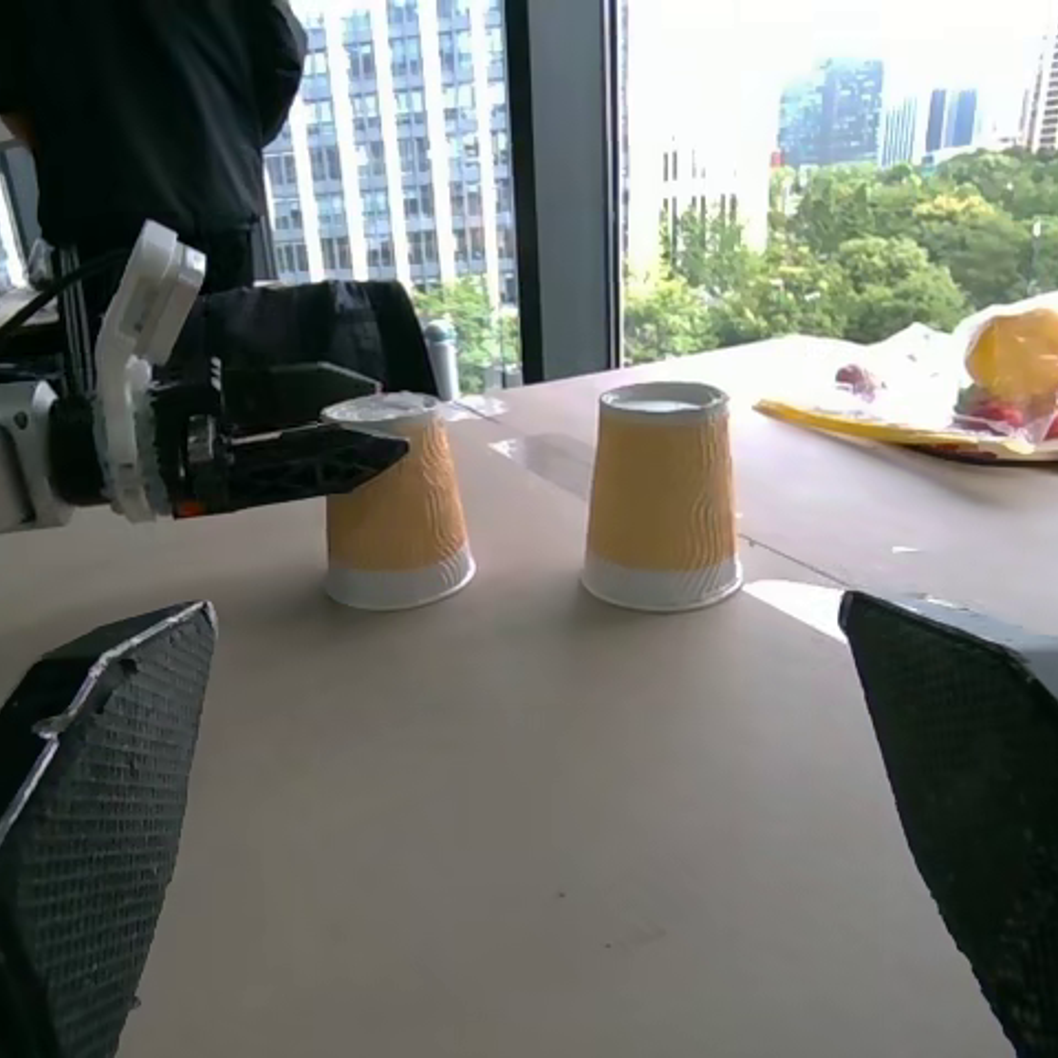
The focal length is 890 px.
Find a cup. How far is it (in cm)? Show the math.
Position in the image: (662, 534)
Opposite edges: (591, 495), (732, 495)
Span in pixels = 732 - 591 = 141 px
Real span: about 6.1 cm
Depth = focal length * real span / span in pixels = 890 * 6.1 / 141 = 38.5 cm
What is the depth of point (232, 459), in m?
0.356
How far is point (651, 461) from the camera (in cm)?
37.6
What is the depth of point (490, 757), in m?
0.303
